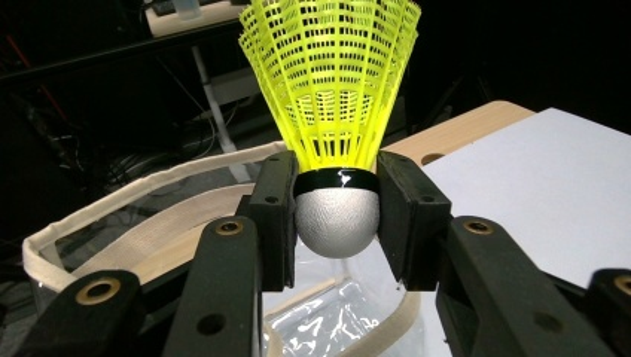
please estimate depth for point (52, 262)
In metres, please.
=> 0.200 m
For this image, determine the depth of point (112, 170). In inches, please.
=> 64.8 in
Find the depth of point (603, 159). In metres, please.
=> 0.457 m
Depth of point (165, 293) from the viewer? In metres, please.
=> 0.069 m
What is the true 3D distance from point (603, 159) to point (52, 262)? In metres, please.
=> 0.635 m
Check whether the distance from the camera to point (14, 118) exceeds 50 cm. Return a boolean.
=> True
